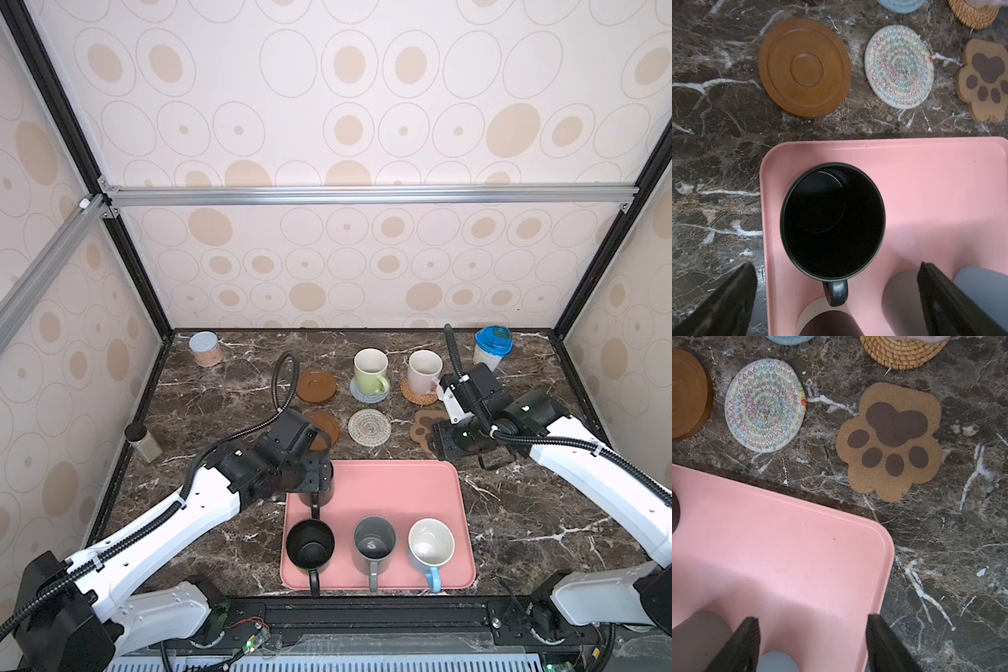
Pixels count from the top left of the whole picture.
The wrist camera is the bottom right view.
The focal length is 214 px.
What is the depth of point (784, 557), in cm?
26.9
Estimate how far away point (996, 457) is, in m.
0.234
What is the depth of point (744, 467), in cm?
27.9
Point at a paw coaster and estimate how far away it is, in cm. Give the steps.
Location: (891, 438)
Endpoints: (840, 430), (941, 456)
Size in pixels = sqrt((941 - 840)^2 + (456 - 430)^2) = 104 px
True size: about 11.6 cm
Distance = focal length * true size / size in pixels = 214 * 11.6 / 104 = 23.9 cm
